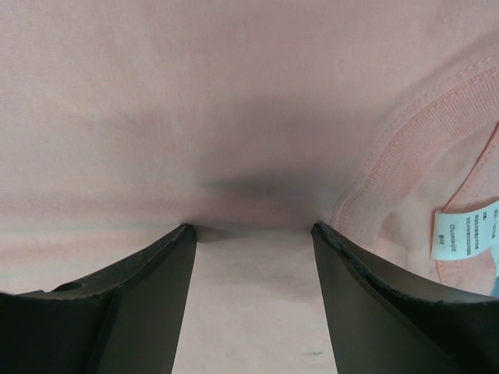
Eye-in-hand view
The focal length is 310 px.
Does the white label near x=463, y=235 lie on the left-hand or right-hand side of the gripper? right
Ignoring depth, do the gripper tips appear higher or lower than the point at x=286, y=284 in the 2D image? higher
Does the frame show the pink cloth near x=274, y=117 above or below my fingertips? above
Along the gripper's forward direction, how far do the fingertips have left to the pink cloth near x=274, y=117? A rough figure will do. 2 cm
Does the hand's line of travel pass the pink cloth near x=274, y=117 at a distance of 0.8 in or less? no
